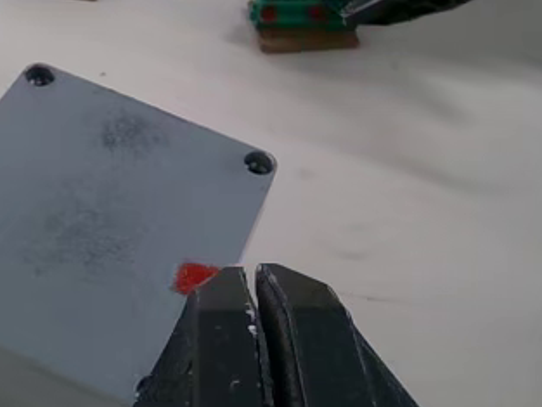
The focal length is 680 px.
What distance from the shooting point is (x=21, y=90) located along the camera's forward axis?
0.17 meters

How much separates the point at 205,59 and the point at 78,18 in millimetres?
55

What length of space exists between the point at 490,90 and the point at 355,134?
0.07 m

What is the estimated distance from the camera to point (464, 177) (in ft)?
0.87

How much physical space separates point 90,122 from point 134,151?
1.4 centimetres

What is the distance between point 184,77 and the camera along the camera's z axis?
0.27 m

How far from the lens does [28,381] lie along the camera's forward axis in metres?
0.14

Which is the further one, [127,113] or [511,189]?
[511,189]

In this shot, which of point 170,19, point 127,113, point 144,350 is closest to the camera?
point 144,350

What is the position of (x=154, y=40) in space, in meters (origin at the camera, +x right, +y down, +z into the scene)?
(-0.047, -0.066, 0.277)

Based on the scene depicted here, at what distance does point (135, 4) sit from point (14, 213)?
0.16 meters

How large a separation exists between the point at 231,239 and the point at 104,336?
0.04m

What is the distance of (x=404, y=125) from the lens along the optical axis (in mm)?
275

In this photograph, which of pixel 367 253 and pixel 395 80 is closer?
pixel 367 253

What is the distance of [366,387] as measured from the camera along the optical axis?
0.224 feet

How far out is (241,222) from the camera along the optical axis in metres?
0.16

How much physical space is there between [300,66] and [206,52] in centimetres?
3.9

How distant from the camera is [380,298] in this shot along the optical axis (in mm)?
224

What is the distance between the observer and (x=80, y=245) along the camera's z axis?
5.90 inches

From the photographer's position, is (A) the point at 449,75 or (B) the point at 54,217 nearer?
(B) the point at 54,217

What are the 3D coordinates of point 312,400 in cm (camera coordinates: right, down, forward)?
(0.4, 1.9, 6.5)

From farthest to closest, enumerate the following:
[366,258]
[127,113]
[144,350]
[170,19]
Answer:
[170,19] > [366,258] > [127,113] > [144,350]

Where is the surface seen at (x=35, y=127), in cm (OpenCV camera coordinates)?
(-5.9, -1.9, 16.6)
